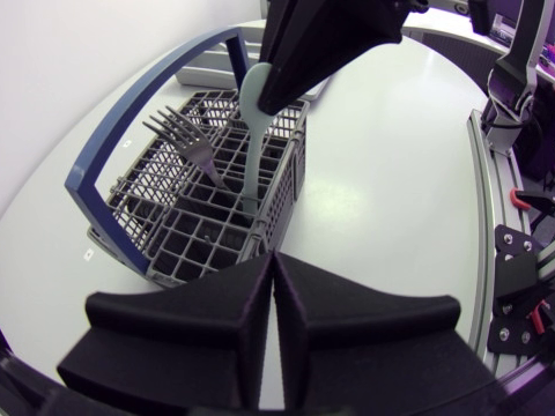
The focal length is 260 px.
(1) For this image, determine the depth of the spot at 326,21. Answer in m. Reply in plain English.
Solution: Its depth is about 0.088 m.
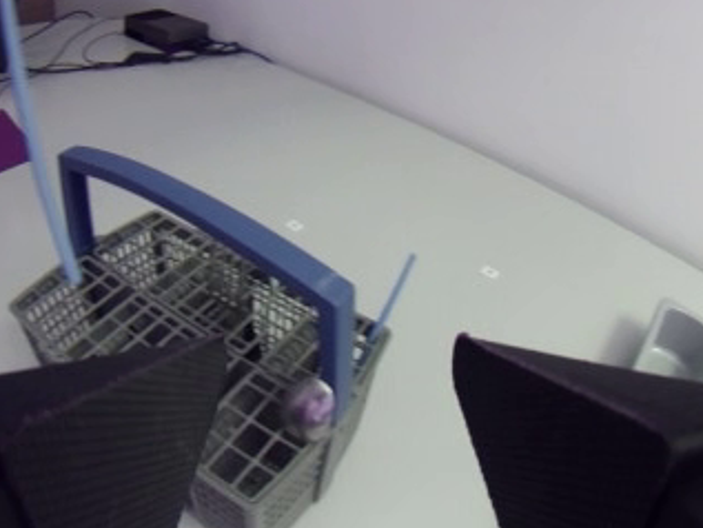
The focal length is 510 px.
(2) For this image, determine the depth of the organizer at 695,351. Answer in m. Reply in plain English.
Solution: Its depth is about 0.459 m.
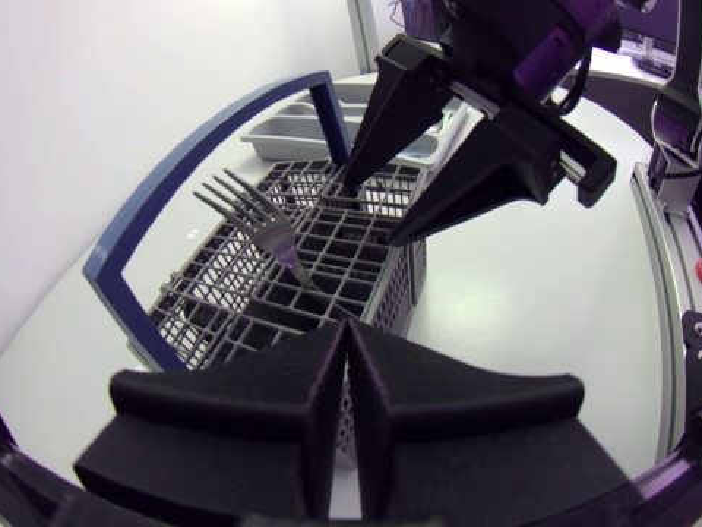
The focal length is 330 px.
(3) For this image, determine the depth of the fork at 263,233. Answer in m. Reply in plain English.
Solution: Its depth is about 0.164 m.
